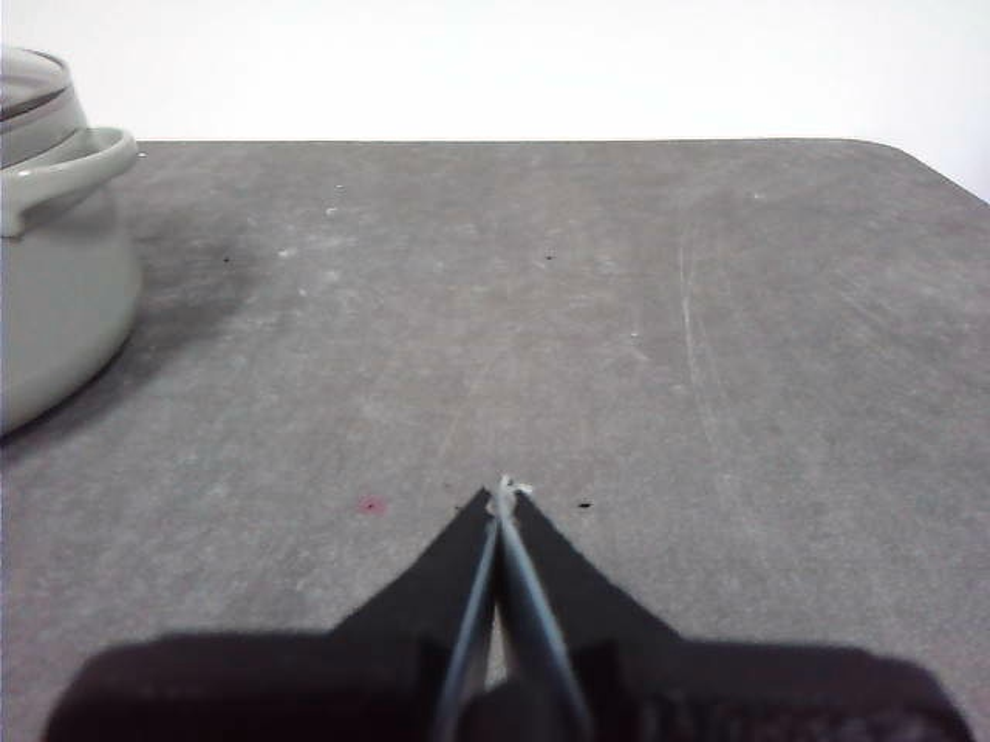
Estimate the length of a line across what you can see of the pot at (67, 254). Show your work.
Actual size ≈ 14.5 cm
Edge pixels: (70, 79), (70, 391)
Apparent size = 391 - 79 = 312 px
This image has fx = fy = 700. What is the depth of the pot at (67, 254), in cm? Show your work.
Depth = focal length · actual size / apparent size = 700 · 14.5 / 312 = 32.5 cm
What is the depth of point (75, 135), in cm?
31.1
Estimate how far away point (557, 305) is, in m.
0.434
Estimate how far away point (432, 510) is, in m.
0.287
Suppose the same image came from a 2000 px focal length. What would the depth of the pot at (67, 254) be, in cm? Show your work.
Depth = focal length · actual size / apparent size = 2000 · 14.5 / 312 = 92.9 cm
